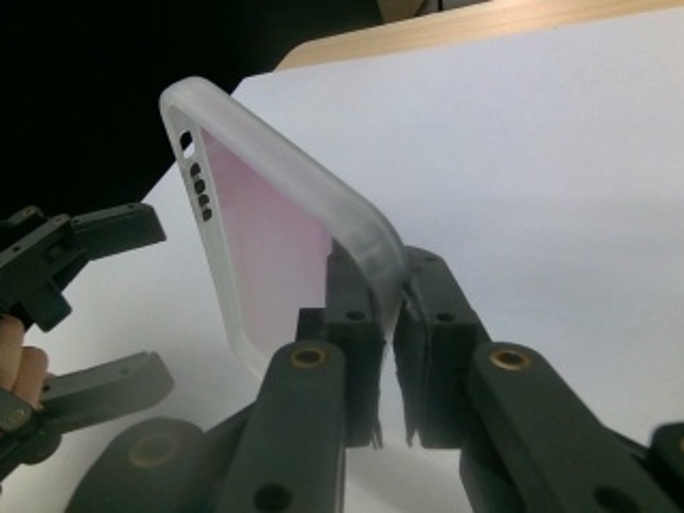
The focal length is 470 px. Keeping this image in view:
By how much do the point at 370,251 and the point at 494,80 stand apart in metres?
0.300

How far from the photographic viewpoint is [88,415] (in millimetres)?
161

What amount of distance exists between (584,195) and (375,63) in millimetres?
271

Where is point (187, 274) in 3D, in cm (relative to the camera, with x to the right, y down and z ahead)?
(-12.9, 1.5, 38.4)

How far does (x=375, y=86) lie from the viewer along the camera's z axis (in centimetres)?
41.7

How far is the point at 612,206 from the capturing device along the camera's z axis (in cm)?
23.2

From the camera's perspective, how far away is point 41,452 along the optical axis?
0.527ft

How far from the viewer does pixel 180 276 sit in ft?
1.271

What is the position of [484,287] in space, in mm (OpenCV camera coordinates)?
(73, 16, 240)

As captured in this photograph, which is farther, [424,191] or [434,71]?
[434,71]

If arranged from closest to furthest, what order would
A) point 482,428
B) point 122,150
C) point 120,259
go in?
point 482,428 → point 120,259 → point 122,150

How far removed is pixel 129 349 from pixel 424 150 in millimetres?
271

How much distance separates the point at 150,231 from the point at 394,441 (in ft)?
0.526

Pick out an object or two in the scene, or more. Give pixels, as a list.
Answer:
- phone case (283, 229)

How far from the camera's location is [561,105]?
29.1cm

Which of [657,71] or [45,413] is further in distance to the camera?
[657,71]

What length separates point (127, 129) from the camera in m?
0.856

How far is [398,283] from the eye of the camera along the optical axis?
0.091m
